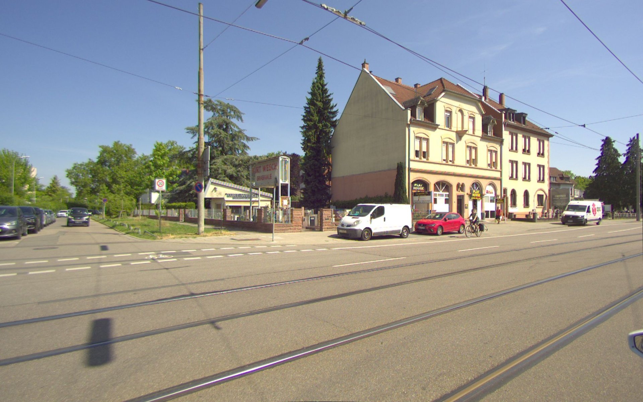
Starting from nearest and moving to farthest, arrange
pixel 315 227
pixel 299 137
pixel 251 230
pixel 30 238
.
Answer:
1. pixel 30 238
2. pixel 251 230
3. pixel 315 227
4. pixel 299 137

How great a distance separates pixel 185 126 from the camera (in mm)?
69460

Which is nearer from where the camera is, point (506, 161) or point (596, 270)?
point (596, 270)

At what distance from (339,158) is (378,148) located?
6848 mm

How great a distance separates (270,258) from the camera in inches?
383

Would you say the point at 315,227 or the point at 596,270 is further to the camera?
the point at 315,227

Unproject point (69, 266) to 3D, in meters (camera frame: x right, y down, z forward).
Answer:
(-6.25, 1.49, 8.10)

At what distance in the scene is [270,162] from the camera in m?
21.1

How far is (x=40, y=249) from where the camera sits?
36.4ft

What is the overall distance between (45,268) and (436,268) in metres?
9.52

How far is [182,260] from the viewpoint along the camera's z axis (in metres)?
9.11

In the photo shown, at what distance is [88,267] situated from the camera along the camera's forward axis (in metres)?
8.11

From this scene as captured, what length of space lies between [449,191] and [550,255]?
24.6m

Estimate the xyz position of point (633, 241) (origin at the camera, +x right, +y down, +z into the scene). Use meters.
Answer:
(13.81, 1.63, 14.72)

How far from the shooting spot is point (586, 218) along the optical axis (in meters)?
35.1

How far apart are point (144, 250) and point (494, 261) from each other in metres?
10.9

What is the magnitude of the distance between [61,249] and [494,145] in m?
40.8

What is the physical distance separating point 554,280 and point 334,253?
600 centimetres

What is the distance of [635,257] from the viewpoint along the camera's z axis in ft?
33.2

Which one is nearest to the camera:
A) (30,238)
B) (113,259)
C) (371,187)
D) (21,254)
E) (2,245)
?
(113,259)

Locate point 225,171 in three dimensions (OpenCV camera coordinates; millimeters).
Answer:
(-19165, -6062, 64476)

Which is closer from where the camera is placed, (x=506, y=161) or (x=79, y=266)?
(x=79, y=266)

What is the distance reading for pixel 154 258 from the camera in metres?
9.42
